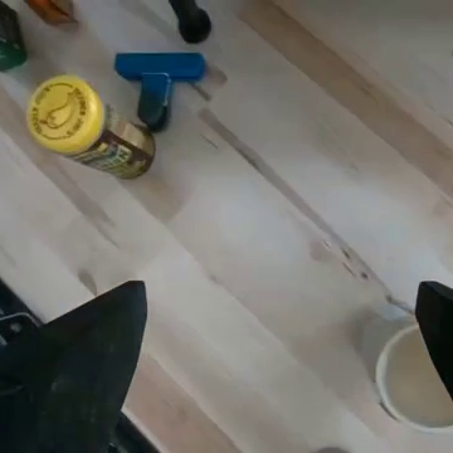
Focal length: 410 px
Before I do anything, I need to know how wide the yellow-lidded jar near (77, 126) is.
Options: 0.5 cm | 2.1 cm | 1.1 cm | 4.1 cm
Answer: 4.1 cm
How long is the yellow-lidded jar near (77, 126) physically?
Options: 2.2 cm | 4.8 cm | 23.1 cm | 10.6 cm
Answer: 10.6 cm
What depth does the camera see the yellow-lidded jar near (77, 126) at?
Options: 52.2 cm | 25.2 cm | 12.2 cm
Answer: 25.2 cm
